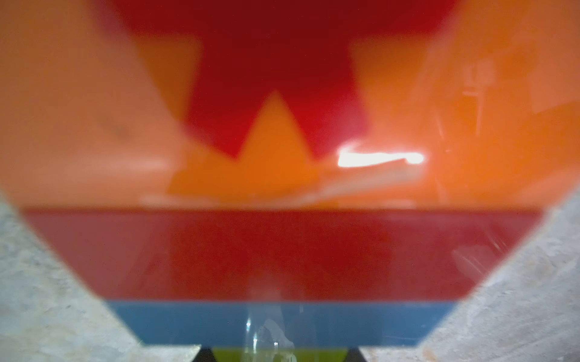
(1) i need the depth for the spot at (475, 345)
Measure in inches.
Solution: 5.6 inches
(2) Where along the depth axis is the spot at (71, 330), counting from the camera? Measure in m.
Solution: 0.097 metres
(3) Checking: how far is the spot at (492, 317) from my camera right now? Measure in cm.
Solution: 12.7 centimetres
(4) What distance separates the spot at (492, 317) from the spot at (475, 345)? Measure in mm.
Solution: 33 millimetres
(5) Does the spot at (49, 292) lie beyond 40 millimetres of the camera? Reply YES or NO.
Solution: YES
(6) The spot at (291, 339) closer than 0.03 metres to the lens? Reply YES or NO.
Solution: NO
